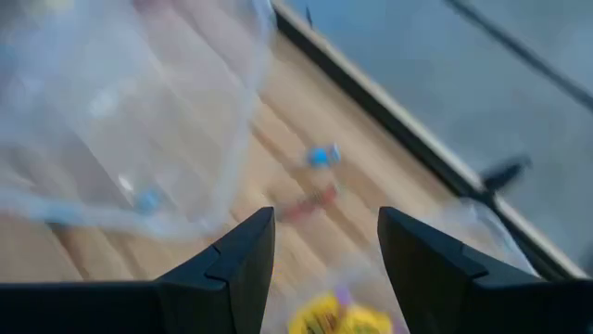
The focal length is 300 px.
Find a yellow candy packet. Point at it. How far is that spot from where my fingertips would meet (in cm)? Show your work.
Where the fingertips would meet: pixel (331, 218), depth ≈ 10.9 cm
Yellow candy packet: pixel (324, 316), depth ≈ 33.3 cm
Forward = object depth - fingertip depth = 33.3 - 10.9 = 22.4 cm
Right of the fingertips ≈ 1.4 cm
Down from the fingertips ≈ 14.8 cm
Total distance = sqrt(forward^2 + right^2 + down^2) = sqrt(22.4^2 + 1.4^2 + 14.8^2) = 26.9 cm
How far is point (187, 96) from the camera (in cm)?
43.1
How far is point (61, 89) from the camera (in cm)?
43.0
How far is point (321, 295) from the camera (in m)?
0.349
